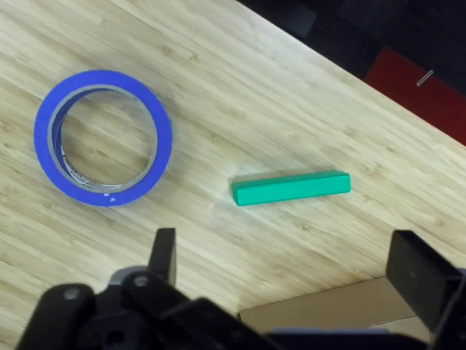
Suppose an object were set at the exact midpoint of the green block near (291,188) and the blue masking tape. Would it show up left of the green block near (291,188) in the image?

yes

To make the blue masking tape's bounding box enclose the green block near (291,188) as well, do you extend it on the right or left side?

right

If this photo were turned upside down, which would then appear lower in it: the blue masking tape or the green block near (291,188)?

the blue masking tape

